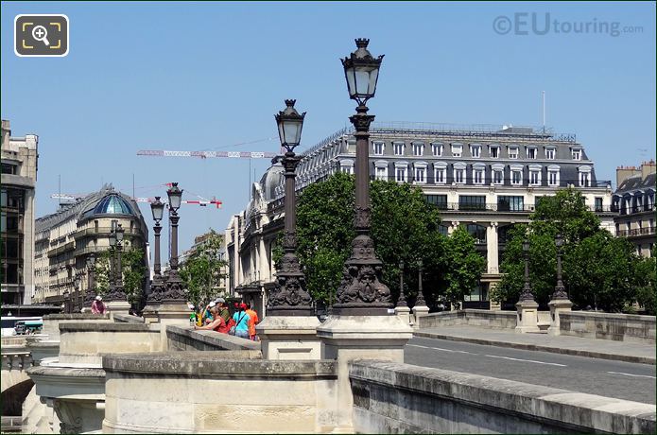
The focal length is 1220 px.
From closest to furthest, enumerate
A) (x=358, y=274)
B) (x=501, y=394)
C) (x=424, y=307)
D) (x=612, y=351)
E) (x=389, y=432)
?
1. (x=501, y=394)
2. (x=389, y=432)
3. (x=358, y=274)
4. (x=612, y=351)
5. (x=424, y=307)

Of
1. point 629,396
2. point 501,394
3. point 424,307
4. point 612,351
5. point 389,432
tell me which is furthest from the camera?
point 424,307

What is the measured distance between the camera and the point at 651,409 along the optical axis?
26.1 ft

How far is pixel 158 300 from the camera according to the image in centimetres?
4450

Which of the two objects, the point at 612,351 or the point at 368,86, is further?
the point at 612,351

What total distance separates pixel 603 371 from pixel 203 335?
1015 cm

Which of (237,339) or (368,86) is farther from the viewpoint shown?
(237,339)

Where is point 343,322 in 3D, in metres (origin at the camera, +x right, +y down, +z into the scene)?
(0.17, 1.22, 14.06)

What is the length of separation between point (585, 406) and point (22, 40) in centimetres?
702

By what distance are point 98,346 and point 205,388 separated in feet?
63.4

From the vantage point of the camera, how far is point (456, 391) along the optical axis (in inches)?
413

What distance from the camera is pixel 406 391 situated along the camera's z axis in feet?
39.1

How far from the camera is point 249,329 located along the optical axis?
28359 millimetres

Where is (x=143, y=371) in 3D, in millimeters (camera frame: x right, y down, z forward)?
(-2131, 1767, 14031)

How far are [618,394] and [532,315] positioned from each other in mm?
28705

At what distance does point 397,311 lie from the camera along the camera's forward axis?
216ft

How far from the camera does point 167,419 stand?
13.7m

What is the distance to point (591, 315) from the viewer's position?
4378 centimetres

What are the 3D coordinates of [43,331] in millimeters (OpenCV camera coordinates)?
(-14439, 5761, 61688)

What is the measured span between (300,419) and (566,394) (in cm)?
506

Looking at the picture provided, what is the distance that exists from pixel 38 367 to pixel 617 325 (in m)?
20.2

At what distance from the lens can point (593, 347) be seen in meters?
38.7

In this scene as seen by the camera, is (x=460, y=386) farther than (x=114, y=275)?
No
